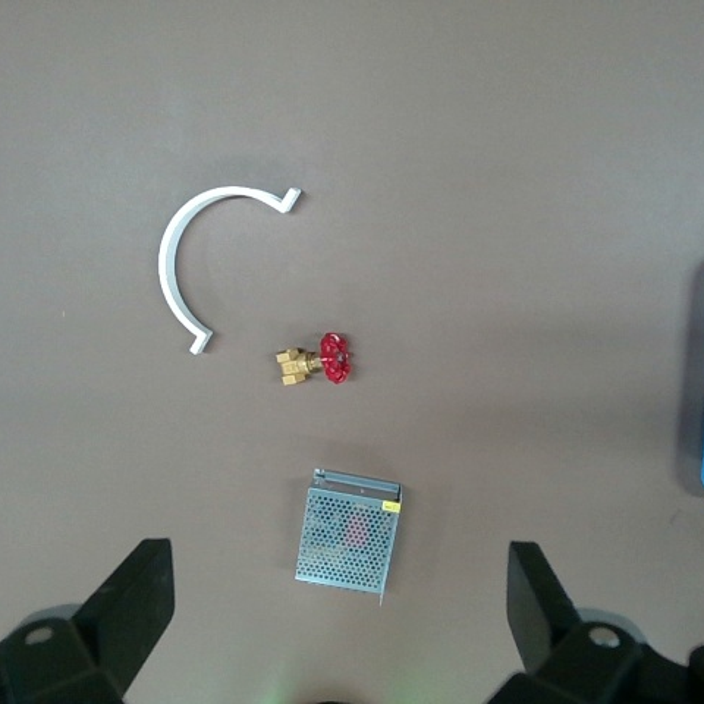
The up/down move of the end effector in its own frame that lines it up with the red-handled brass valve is 20 mm up.
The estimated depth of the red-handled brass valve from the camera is 587 mm.
